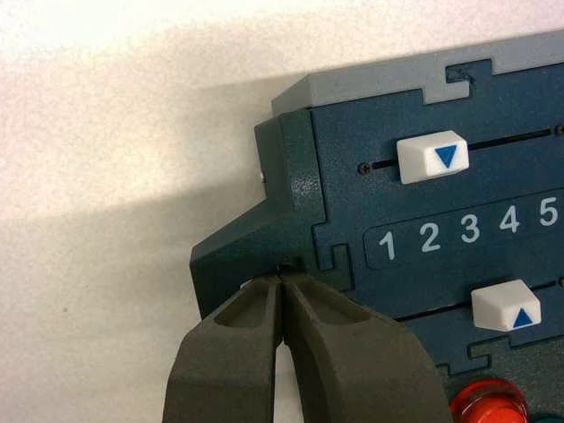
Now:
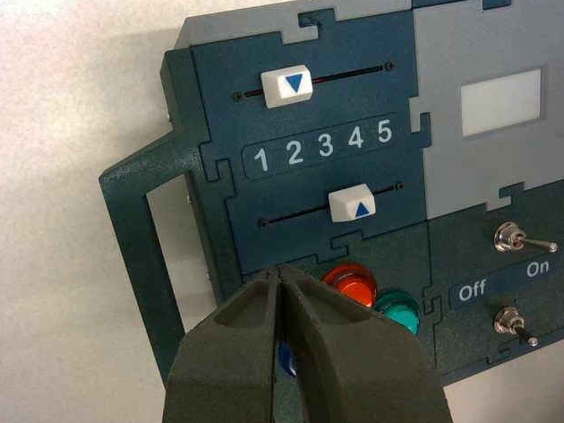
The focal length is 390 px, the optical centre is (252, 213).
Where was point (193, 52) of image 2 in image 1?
[313, 115]
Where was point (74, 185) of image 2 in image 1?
[152, 251]
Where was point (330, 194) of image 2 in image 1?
[474, 292]
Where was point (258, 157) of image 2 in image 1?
[383, 242]
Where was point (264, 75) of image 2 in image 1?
[402, 144]
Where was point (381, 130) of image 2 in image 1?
[545, 210]
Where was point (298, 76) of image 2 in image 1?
[451, 148]
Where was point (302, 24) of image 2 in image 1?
[449, 79]
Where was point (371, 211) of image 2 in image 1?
[535, 321]
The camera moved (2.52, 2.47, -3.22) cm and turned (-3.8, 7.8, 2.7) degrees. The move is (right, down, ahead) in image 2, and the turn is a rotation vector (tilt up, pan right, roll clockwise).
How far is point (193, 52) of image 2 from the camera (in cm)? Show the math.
In image 1: (313, 115)
Lens distortion: small
With the camera's turn undone = (313, 115) rotated by (3.8, -7.8, -2.7) degrees = (255, 87)
Shift in x = 255 - 193 = 62 px
Pixels from centre = 255 - 252 = 3 px
Depth = (focal length × move right - pixels from centre × move ahead) / shift = (390 × 2.52 - 3 × (-3.22)) / 62 = (982.8 - (-9.66)) / 62 = 992.46 / 62 = 16.0 cm
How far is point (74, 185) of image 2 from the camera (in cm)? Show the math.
In image 1: (152, 251)
Lens distortion: small
With the camera's turn undone = (152, 251) rotated by (3.8, -7.8, -2.7) degrees = (95, 232)
Shift in y = 232 - 185 = 47 px
Pixels from centre = 232 - 213 = 19 px
Depth = (focal length × move down - pixels from centre × move ahead) / shift = (390 × 2.47 - 19 × (-3.22)) / 47 = (963.3 - (-61.18)) / 47 = 1024.48 / 47 = 21.8 cm
